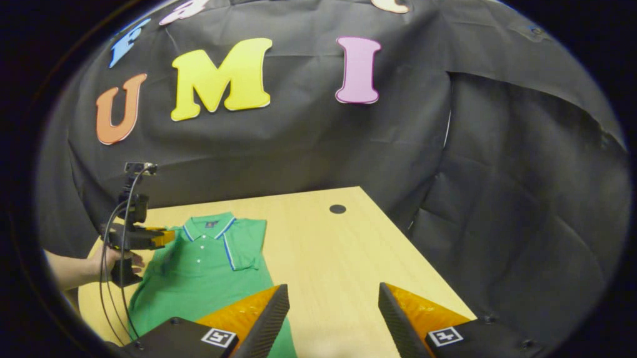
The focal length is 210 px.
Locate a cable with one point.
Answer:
(111, 296)

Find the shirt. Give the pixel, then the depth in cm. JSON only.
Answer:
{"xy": [205, 271], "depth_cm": 36.7}

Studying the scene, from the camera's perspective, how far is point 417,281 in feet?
1.10

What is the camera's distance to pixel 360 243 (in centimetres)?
47.9

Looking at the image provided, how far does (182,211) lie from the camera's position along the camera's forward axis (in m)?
0.62

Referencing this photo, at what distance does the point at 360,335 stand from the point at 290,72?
79.0 cm

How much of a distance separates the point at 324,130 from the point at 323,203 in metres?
0.29

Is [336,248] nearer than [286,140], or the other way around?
[336,248]

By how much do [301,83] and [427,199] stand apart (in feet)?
2.52

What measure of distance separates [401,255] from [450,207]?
18.75 inches

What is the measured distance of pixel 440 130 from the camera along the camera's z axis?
709 millimetres

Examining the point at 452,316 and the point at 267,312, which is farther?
the point at 267,312

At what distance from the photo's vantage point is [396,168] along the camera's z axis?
0.79m

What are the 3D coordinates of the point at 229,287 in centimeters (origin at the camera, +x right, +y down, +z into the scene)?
(-19.3, 24.7, 33.2)

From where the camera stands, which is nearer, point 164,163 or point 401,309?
point 401,309

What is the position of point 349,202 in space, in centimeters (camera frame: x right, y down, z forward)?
(10.9, 9.3, 68.8)

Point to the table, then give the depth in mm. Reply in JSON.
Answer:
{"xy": [336, 252], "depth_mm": 449}

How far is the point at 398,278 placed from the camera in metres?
0.35

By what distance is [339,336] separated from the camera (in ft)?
0.76

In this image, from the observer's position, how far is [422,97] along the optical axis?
0.66 meters
